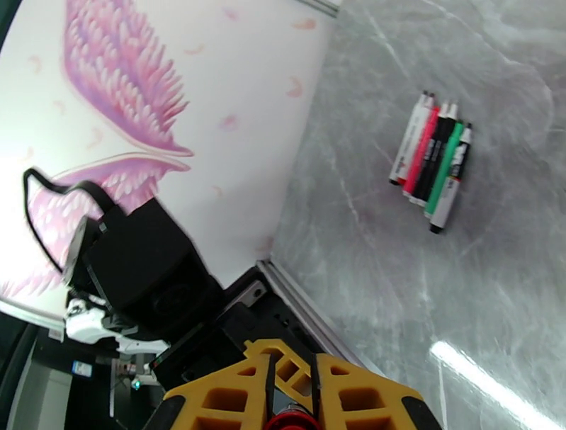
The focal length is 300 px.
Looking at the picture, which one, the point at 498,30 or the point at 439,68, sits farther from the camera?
the point at 439,68

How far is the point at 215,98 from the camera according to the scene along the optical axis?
0.658 meters

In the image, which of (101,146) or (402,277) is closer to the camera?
(402,277)

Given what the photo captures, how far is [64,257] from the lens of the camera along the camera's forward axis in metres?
0.617

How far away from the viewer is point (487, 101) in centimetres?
25.7

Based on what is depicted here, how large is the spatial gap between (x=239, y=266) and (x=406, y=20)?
0.695 metres

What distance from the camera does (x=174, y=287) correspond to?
111 millimetres

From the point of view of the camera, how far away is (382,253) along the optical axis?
38.9 centimetres

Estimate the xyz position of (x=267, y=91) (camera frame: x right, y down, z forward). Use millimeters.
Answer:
(-39, -302, 693)

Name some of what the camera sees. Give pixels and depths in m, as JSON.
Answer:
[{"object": "cap", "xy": [290, 422], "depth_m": 0.062}]

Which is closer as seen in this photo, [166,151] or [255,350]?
[255,350]

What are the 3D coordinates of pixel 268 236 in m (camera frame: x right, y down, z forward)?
(-0.039, 0.055, 0.789)

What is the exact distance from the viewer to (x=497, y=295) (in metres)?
0.221

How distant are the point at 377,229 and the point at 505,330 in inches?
9.23

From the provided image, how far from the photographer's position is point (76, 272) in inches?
6.36

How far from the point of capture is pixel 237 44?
2.087ft

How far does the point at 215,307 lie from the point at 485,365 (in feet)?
0.843

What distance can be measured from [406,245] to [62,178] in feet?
2.434
